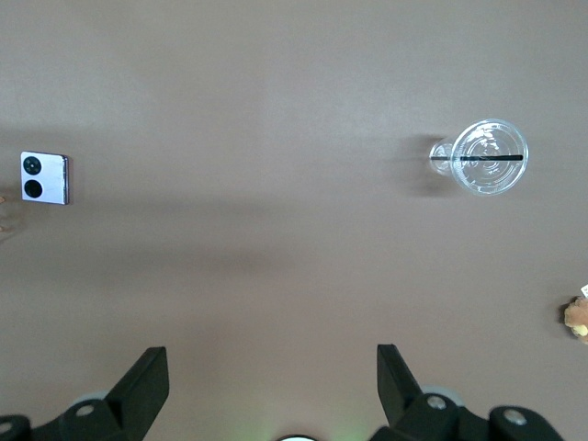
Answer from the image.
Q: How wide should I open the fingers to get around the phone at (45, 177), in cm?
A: 8.1 cm
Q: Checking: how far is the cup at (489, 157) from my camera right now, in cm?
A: 45.4 cm
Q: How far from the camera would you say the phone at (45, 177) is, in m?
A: 0.607 m
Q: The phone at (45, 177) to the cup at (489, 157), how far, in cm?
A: 69.7 cm
